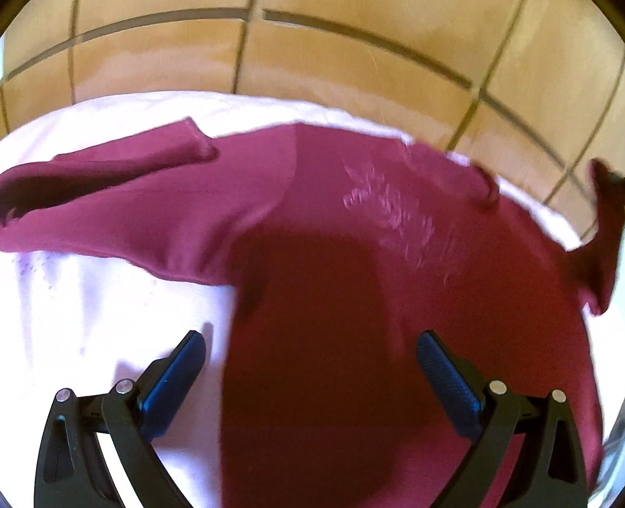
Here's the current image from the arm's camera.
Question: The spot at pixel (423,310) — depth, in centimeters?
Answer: around 14.6 cm

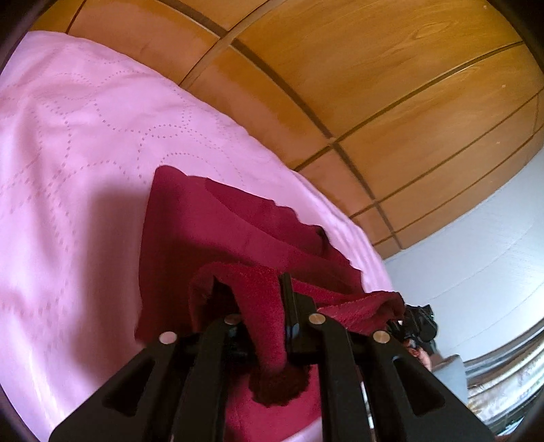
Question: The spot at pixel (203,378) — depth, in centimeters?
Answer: around 4.8 cm

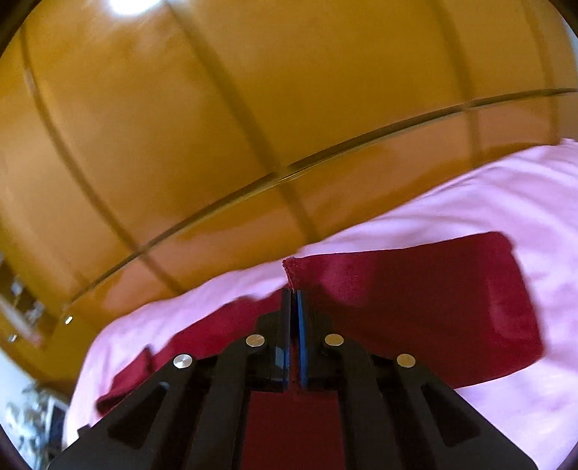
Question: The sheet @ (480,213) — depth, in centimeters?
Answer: around 26.6 cm

